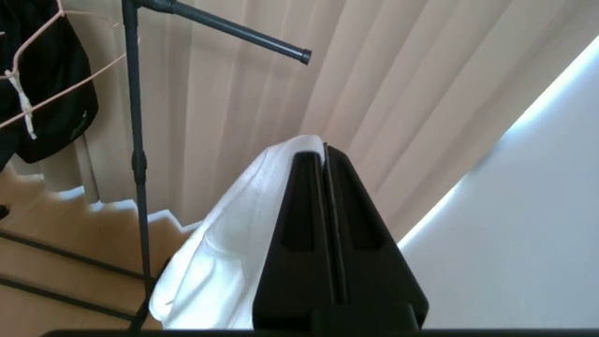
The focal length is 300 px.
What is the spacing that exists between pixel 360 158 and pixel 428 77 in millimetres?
366

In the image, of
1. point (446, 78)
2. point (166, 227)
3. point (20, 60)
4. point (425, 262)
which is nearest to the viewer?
point (20, 60)

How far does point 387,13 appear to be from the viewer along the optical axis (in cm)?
77.9

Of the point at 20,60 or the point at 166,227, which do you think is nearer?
the point at 20,60

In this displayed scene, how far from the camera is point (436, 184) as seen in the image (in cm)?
113.2

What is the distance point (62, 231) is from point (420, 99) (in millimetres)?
1569

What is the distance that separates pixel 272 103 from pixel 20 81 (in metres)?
0.647

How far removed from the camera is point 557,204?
715mm

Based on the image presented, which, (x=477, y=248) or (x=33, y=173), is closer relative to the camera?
(x=477, y=248)

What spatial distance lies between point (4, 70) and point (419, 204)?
1.316 m

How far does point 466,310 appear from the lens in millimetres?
882

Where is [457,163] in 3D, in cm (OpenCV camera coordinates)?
(56.3, -2.4, 104.7)

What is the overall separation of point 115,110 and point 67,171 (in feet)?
1.602

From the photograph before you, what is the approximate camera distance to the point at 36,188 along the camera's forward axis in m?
1.419

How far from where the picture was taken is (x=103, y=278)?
48.85 inches

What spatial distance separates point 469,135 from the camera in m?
0.971

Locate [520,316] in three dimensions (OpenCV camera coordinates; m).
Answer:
(0.544, 0.356, 0.716)

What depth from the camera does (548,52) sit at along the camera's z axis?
0.768 meters

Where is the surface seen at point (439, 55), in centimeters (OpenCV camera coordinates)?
(39.5, -31.9, 82.5)

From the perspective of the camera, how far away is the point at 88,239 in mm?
1332

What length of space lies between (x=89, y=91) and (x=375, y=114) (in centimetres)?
90.2

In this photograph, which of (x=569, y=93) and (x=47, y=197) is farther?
(x=47, y=197)

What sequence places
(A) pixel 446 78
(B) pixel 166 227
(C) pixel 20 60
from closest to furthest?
(C) pixel 20 60 < (A) pixel 446 78 < (B) pixel 166 227
